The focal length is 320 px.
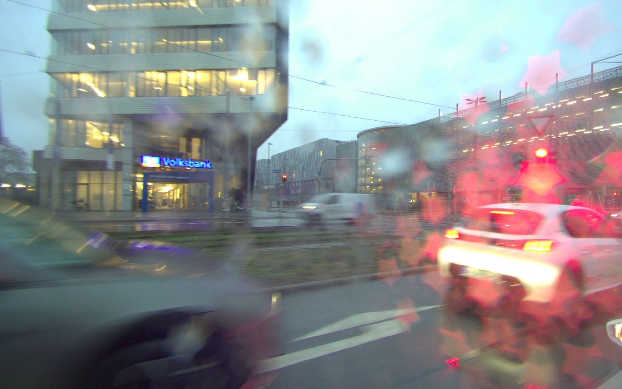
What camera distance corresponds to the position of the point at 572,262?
4.13 metres

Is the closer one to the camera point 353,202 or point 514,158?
point 514,158

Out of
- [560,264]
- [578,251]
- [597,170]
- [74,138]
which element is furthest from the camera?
[597,170]

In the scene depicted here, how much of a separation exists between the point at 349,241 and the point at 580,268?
6.11m

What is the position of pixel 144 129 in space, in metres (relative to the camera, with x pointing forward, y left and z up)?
(30.89, 16.39, 6.25)

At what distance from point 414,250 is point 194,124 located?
29095mm

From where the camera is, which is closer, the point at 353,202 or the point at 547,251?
the point at 547,251

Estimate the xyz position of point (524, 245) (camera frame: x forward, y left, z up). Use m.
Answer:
(4.20, -2.78, -0.61)

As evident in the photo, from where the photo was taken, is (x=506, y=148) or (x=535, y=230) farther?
(x=506, y=148)

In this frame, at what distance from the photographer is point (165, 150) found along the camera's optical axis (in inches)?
1265

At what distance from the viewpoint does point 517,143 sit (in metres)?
11.7

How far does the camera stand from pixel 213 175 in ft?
105

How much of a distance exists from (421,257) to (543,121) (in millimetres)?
7951

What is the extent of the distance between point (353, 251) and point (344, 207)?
11.9m

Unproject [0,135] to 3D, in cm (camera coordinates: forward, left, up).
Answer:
(1678, 1647, 308)

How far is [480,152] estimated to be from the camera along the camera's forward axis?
72308 millimetres

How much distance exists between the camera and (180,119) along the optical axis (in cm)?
3018

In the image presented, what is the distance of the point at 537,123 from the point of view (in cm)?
1133

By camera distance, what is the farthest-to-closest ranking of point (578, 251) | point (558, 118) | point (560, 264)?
point (558, 118) → point (578, 251) → point (560, 264)

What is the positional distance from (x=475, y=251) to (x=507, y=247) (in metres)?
0.47

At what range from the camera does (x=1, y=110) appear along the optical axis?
16.9 m

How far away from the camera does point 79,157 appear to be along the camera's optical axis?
29388 millimetres

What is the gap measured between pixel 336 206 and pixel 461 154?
67684 mm
